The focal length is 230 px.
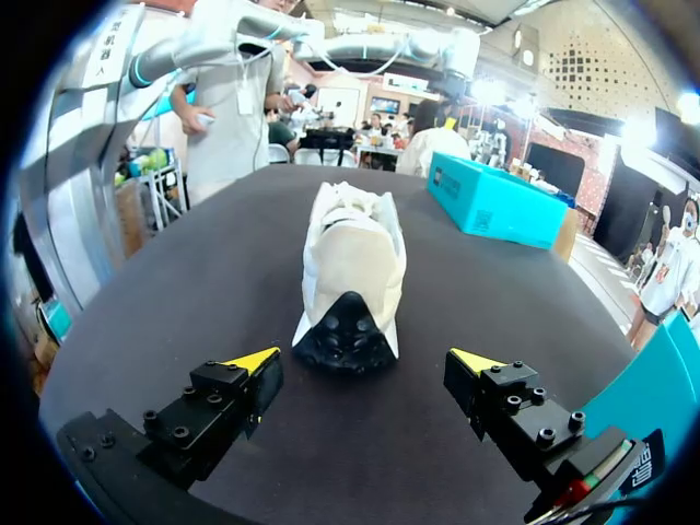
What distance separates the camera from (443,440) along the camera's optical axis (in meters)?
0.133

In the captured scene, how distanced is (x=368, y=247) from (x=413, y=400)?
5.07 inches

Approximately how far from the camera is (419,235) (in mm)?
420

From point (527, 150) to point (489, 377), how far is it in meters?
5.933

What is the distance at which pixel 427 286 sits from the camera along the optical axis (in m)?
0.295

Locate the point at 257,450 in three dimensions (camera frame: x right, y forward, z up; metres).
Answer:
(-0.076, 0.111, -0.127)

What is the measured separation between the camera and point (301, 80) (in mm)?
4095

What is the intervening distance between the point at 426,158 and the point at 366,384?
1213mm

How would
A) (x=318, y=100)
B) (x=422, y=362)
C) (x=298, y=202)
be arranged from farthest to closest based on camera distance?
(x=318, y=100), (x=298, y=202), (x=422, y=362)

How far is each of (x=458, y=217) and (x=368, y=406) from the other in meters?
0.455

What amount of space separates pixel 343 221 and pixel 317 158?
141.8 centimetres

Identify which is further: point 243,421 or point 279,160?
point 279,160

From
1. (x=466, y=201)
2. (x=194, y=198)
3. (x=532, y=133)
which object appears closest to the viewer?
(x=466, y=201)

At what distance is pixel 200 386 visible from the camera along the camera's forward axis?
2.43 inches

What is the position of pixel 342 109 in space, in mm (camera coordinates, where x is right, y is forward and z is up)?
(-592, 4984, 4171)

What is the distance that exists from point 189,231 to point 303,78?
607.5 cm

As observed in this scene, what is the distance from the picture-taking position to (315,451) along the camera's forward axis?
0.121m

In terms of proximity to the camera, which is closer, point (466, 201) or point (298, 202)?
point (466, 201)

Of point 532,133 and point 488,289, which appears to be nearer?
point 488,289

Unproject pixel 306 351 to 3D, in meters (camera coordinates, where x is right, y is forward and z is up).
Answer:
(-0.047, 0.174, -0.067)

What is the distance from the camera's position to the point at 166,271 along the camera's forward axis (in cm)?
24.6

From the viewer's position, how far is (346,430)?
13.8 cm

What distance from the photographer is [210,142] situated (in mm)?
626
